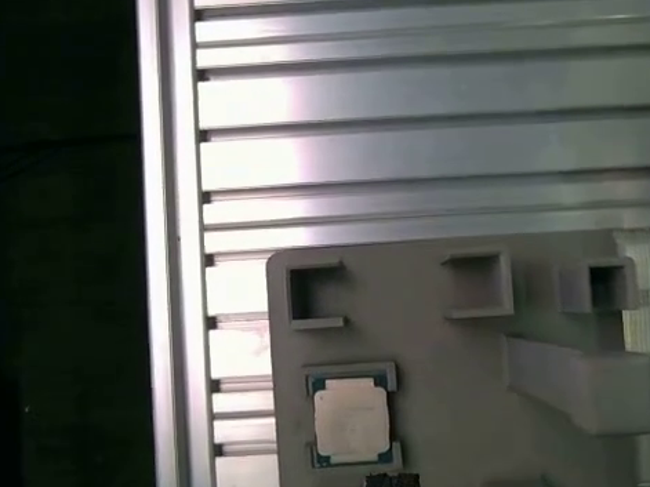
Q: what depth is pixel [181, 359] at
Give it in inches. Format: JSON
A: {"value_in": 13.7}
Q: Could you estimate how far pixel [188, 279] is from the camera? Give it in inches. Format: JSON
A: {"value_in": 13.8}
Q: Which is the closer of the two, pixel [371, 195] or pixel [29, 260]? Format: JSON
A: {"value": "pixel [371, 195]"}
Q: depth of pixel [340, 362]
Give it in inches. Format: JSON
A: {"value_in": 13.1}
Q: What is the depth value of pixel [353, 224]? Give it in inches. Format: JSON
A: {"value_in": 13.7}
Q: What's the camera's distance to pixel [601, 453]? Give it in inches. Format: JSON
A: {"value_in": 12.4}
